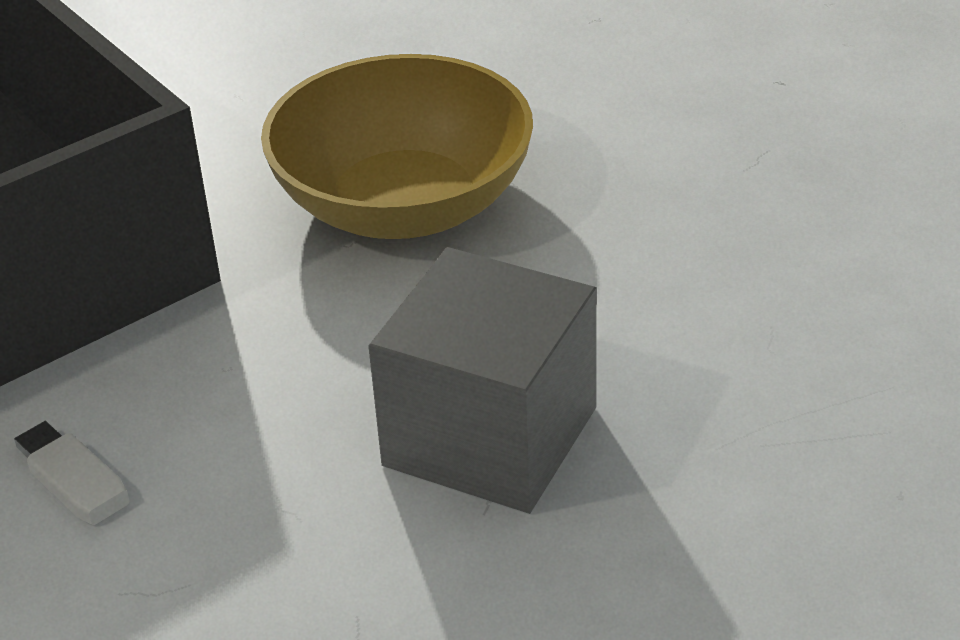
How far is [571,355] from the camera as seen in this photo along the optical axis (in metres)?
0.526

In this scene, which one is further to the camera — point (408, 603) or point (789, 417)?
point (789, 417)

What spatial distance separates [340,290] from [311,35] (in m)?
0.179

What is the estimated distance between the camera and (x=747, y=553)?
0.515 m

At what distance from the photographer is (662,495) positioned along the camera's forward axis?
0.534 meters

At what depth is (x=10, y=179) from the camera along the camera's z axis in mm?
548

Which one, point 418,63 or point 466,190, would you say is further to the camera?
point 418,63

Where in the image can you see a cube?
(485, 377)

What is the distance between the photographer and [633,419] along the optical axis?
1.839ft

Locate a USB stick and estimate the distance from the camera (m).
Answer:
(72, 473), 0.541 m

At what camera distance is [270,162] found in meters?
0.622

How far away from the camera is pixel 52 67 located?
0.654 meters

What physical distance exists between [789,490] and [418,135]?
22.6 cm

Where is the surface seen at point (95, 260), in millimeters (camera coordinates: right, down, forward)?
(-130, -20, 584)

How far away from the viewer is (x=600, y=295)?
60.9 cm

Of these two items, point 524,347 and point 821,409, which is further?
point 821,409

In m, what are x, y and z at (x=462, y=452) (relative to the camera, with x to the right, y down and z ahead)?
(-0.005, 0.041, 0.526)

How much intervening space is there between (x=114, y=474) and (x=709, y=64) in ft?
1.047

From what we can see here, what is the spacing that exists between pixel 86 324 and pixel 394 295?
108 mm
